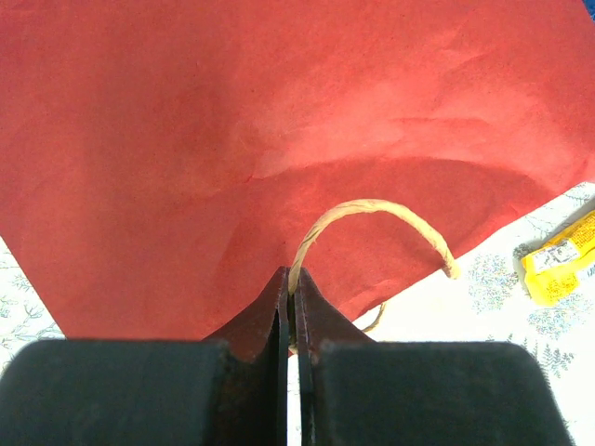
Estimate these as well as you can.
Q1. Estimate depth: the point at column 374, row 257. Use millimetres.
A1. 193 mm.

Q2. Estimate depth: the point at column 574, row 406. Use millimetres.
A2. 384 mm.

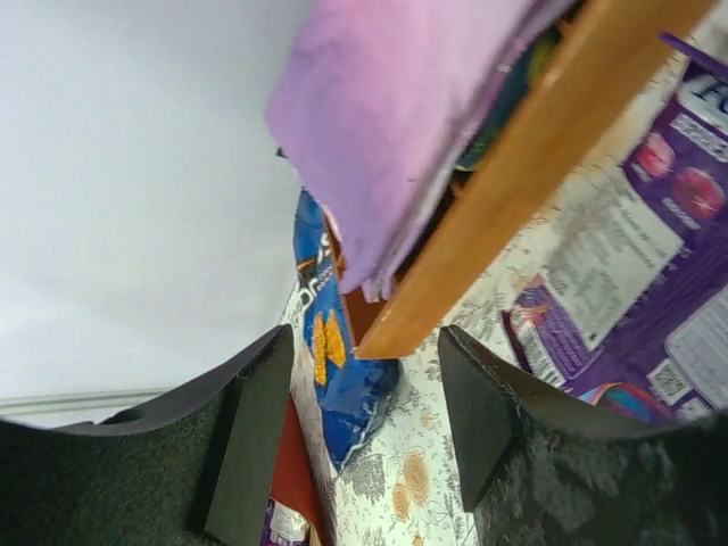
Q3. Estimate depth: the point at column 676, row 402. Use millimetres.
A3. 155 mm.

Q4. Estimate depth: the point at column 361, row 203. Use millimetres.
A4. 274 mm.

